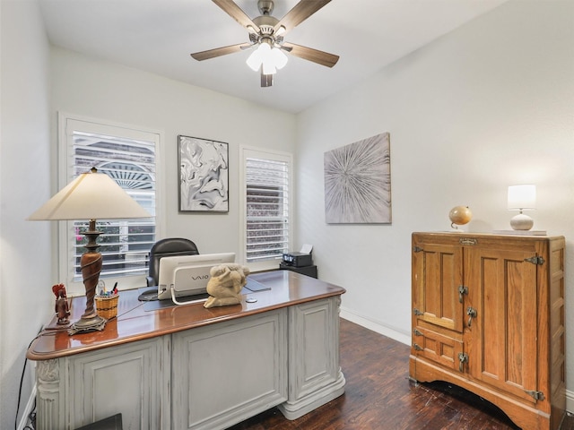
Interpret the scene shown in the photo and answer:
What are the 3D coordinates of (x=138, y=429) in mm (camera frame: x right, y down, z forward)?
(-744, 1076, 1371)

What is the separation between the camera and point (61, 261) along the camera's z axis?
2.68 m

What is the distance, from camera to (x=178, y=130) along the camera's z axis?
338cm

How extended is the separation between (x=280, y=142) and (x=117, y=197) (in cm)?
322

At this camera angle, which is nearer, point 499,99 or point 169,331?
point 169,331

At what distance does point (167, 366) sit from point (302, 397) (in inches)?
38.1

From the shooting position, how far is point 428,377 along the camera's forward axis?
7.04 ft

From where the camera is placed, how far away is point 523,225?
190 cm

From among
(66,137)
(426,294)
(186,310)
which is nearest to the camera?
(186,310)

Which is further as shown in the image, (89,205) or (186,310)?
(186,310)

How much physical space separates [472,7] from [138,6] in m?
2.71

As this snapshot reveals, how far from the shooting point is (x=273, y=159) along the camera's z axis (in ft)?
13.8

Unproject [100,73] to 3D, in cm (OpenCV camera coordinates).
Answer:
(-197, -150, 290)

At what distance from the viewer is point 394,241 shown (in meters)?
3.03

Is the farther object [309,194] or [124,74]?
[309,194]

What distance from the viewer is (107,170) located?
2.92 m

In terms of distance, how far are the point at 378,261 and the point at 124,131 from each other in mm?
3224

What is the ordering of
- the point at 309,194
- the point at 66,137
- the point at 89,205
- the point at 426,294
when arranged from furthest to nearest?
the point at 309,194
the point at 66,137
the point at 426,294
the point at 89,205

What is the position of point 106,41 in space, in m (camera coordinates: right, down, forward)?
(-1.73, -1.66, 2.62)

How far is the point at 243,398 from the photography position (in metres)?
1.70

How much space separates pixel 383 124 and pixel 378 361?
249cm

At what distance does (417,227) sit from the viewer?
9.23 ft

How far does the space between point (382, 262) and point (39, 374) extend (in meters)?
2.94
